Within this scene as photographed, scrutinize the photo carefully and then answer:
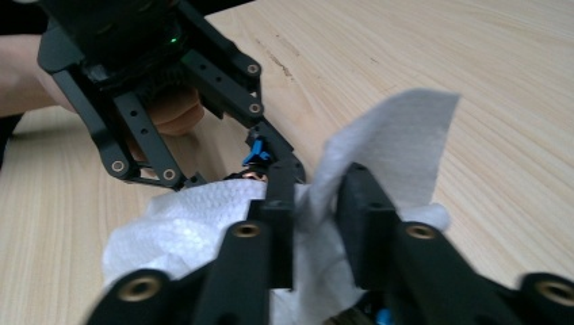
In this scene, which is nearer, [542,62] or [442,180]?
[442,180]

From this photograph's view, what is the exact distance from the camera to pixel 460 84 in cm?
24.8

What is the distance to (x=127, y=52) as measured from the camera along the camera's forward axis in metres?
0.14

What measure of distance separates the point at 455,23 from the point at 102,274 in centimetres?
39.0

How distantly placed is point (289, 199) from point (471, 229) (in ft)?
0.46

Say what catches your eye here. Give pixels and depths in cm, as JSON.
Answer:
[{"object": "crumpled white wet wipe", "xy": [393, 142], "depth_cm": 10.1}]

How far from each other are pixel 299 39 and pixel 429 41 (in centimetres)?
13.6

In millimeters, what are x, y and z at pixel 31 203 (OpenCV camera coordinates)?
(-190, 31, 218)

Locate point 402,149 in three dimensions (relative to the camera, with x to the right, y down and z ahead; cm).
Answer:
(4.1, -0.4, 10.3)

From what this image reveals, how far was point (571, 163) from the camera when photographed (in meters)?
0.19

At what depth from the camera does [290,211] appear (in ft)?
0.24

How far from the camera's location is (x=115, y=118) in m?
0.14

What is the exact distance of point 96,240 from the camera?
0.19 meters

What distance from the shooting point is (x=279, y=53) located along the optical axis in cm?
31.6

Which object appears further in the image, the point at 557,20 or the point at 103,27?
the point at 557,20

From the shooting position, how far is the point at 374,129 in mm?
97

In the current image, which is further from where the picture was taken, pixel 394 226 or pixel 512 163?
pixel 512 163

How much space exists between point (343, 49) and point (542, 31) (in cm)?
19.2
